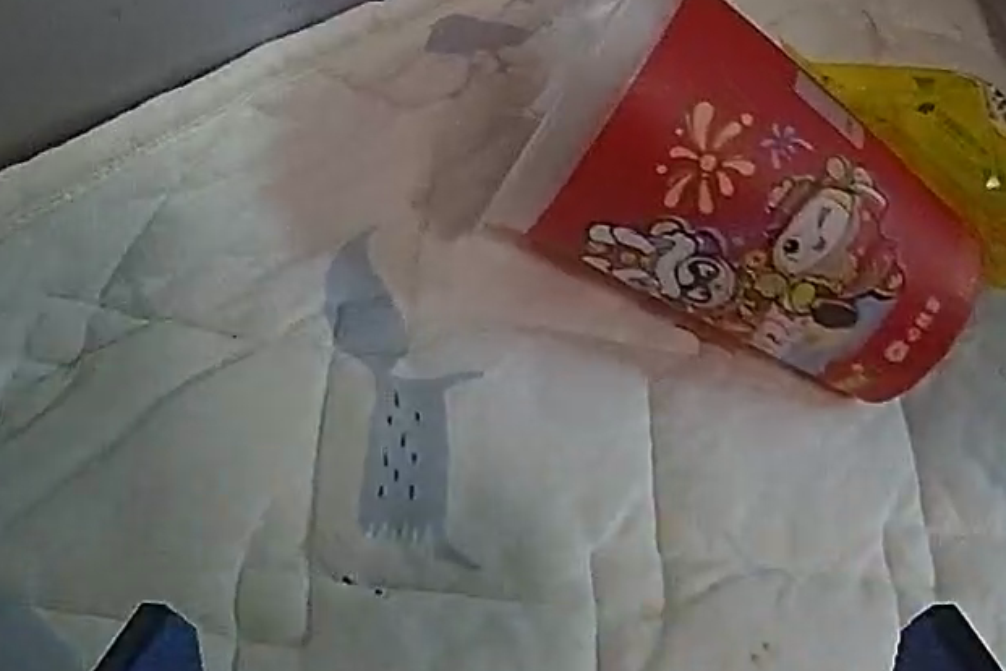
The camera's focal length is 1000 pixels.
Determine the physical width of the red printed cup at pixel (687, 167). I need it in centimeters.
6.5 cm or so.
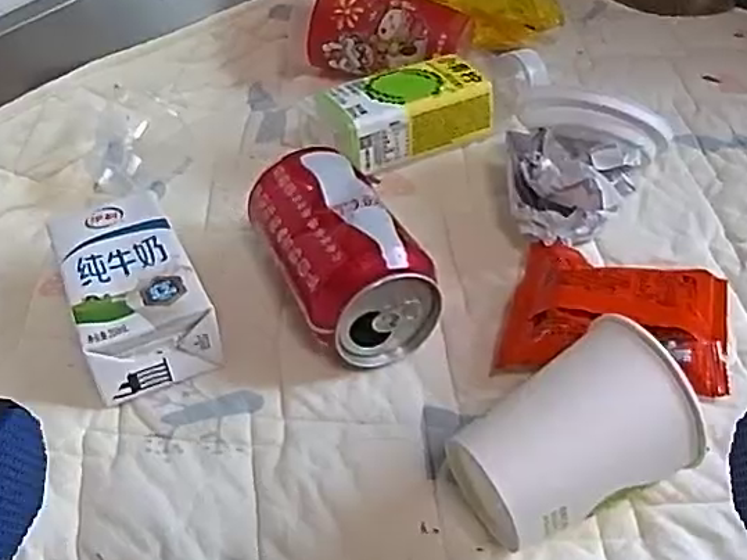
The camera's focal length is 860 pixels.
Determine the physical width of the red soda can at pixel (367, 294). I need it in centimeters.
5.8 cm or so.
